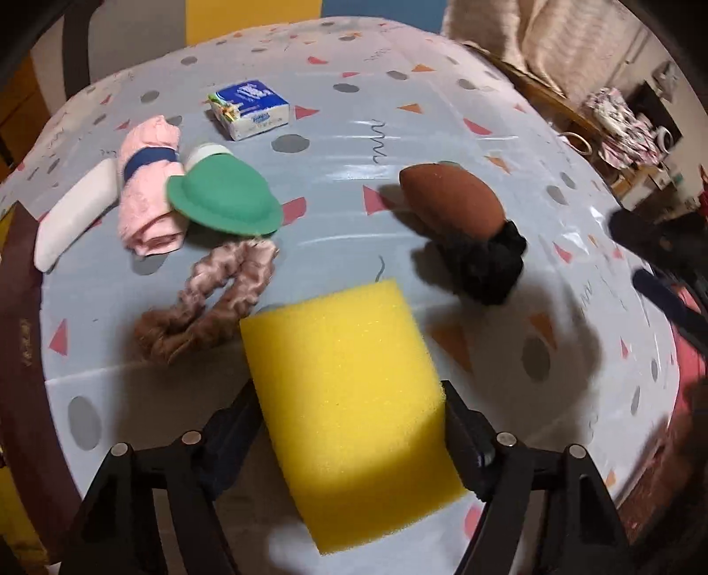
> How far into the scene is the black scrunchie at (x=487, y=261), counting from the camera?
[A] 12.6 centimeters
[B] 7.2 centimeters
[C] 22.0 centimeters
A
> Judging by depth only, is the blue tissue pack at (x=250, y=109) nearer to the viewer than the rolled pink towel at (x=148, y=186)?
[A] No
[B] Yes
A
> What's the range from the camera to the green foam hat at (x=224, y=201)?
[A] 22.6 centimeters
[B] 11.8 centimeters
B
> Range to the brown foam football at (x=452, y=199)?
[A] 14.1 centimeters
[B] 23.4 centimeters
A
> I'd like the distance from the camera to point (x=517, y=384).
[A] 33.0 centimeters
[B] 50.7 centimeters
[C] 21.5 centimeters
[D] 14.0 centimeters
D
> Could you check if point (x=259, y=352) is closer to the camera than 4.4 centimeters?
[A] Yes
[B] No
B
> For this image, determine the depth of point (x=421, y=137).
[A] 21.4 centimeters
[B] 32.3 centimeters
A
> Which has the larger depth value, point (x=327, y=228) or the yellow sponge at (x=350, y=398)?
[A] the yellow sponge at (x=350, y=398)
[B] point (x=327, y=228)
B
